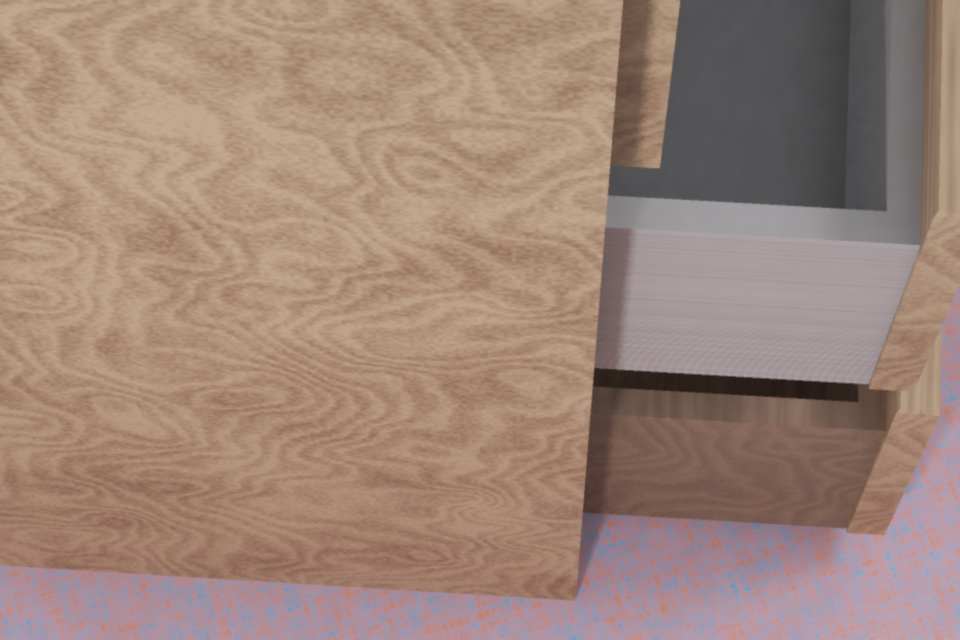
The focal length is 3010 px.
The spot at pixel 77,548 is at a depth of 94.4 centimetres.
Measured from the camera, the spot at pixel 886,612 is 96.4 centimetres away.
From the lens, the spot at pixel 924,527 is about 97.3 centimetres away.
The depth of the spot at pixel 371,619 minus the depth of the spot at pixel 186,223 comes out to 31.3 centimetres.
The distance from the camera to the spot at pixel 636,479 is 91.8 centimetres.
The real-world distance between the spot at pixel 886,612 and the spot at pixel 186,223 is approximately 38.5 centimetres.
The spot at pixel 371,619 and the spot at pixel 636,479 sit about 10.6 centimetres from each other.
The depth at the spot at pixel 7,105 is 59.4 centimetres.
